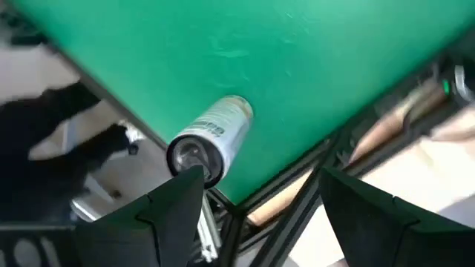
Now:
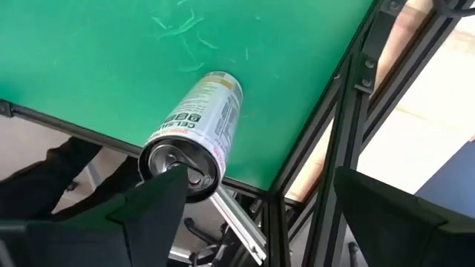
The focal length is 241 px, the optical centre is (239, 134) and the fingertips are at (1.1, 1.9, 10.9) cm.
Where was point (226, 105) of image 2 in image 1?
[241, 128]
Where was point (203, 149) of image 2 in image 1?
[219, 156]
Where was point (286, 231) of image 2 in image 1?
[239, 243]
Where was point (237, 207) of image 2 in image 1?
[208, 209]
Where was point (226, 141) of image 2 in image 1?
[233, 155]
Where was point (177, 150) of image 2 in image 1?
[200, 149]
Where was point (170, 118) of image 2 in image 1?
[201, 122]
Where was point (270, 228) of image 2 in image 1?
[228, 236]
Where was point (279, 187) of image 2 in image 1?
[246, 207]
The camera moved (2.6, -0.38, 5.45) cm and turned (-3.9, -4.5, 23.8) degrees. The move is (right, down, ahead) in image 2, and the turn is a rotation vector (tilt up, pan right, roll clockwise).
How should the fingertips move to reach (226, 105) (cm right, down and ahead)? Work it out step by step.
Match in image 1: (241, 128)
Lens distortion: small
Corrected for the turn = (241, 128) rotated by (3.9, 4.5, -23.8) degrees = (253, 108)
Parallax in x = 253 − 226 = 27 px
Pixels from centre = 253 − 239 = 14 px
Depth = (focal length × move right − pixels from centre × move ahead) / parallax = (241 × 2.6 − 14 × 5.45) / 27 = (626.6 − 76.3) / 27 = 550.3 / 27 = 20.4 cm
Right of the camera = (x − centre x) × depth / focal length = (226 − 239) × 20.4 / 241 = -1.1 cm
Down from the camera = (y − centre y) × depth / focal length = (105 − 134) × 20.4 / 241 = -2.5 cm
Offset = (right, down, depth) − fingertips = (-1.1, -2.5, 20.4) − (1.1, 1.9, 10.9) = (-2.2, -4.4, 9.5) cm
If I closed now, would that point be between the fingertips? no
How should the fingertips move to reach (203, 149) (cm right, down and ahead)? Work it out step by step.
Match in image 1: (219, 156)
Lens distortion: small
Corrected for the turn = (219, 156) rotated by (3.9, 4.5, -23.8) degrees = (245, 142)
Parallax in x = 245 − 203 = 42 px
Pixels from centre = 245 − 239 = 6 px
Depth = (focal length × move right − pixels from centre × move ahead) / parallax = (241 × 2.6 − 6 × 5.45) / 42 = (626.6 − 32.7) / 42 = 593.9 / 42 = 14.1 cm
Right of the camera = (x − centre x) × depth / focal length = (203 − 239) × 14.1 / 241 = -2.1 cm
Down from the camera = (y − centre y) × depth / focal length = (149 − 134) × 14.1 / 241 = 0.9 cm
Offset = (right, down, depth) − fingertips = (-2.1, 0.9, 14.1) − (1.1, 1.9, 10.9) = (-3.2, -1.0, 3.2) cm
If I closed now, would that point be between the fingertips? no
